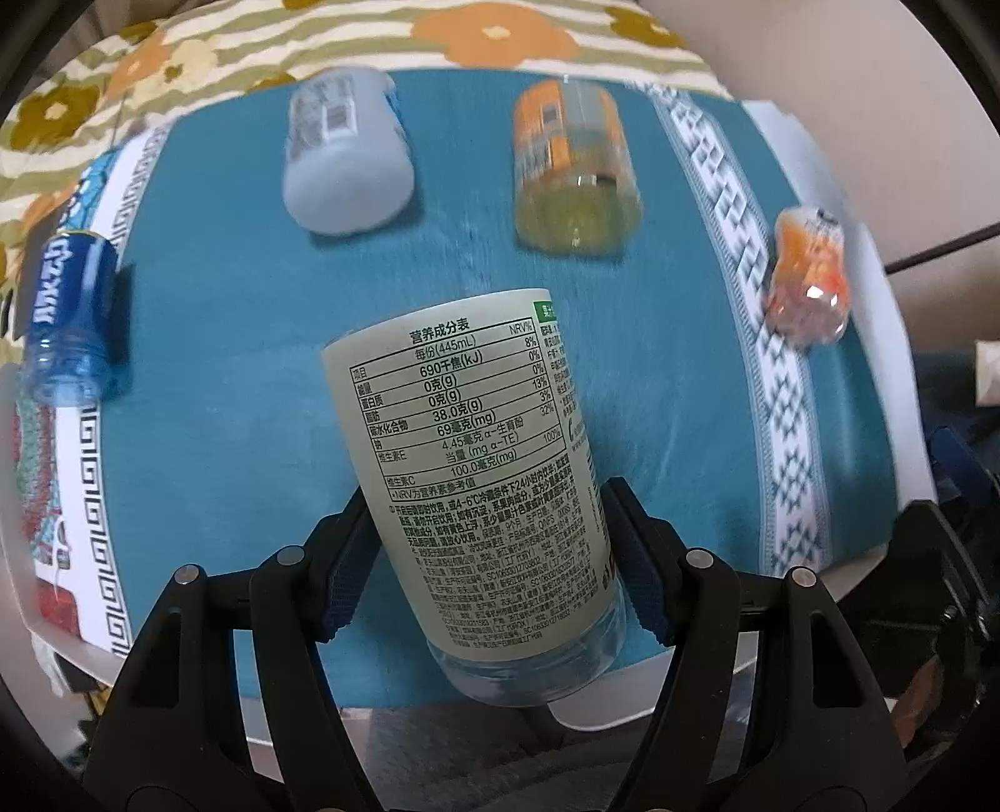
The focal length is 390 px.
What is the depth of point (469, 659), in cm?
7.2
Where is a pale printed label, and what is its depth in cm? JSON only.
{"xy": [456, 401], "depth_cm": 6.4}
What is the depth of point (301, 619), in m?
0.053
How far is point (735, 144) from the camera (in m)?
0.245
